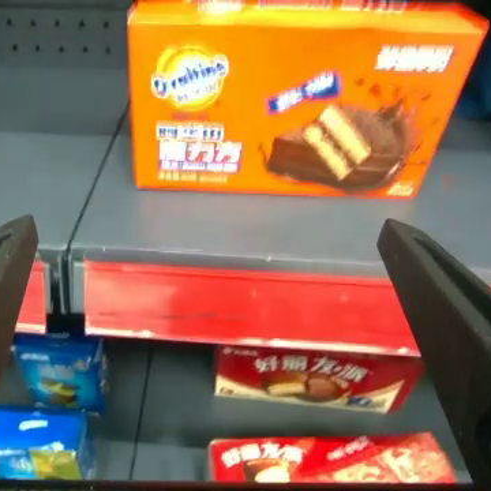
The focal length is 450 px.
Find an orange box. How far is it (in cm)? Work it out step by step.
Pixel: (304, 94)
Edge pixels: (131, 98), (456, 98)
Size in pixels = 456 - 131 = 325 px
True size ≈ 18.3 cm
Depth = focal length * true size / size in pixels = 450 * 18.3 / 325 = 25.3 cm
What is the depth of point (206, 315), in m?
0.246
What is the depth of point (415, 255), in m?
0.108
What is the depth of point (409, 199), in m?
0.292
